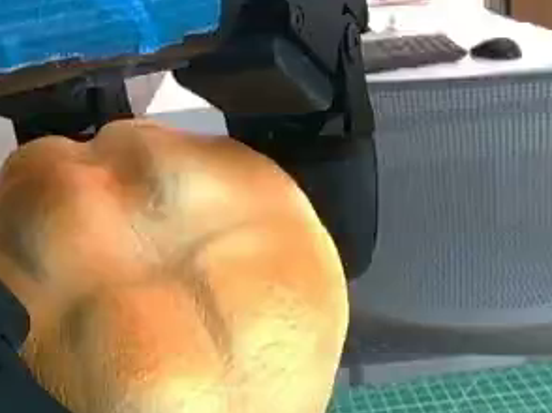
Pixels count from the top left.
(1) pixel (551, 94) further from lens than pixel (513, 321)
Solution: Nope.
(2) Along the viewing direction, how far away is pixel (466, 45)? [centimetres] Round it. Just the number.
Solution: 132
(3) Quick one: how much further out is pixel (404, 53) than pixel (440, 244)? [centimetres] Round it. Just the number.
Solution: 21
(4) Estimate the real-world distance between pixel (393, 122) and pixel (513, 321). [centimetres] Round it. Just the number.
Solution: 33
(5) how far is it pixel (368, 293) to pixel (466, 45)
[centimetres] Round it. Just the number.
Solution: 50
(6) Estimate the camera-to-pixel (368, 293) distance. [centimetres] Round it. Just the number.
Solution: 112
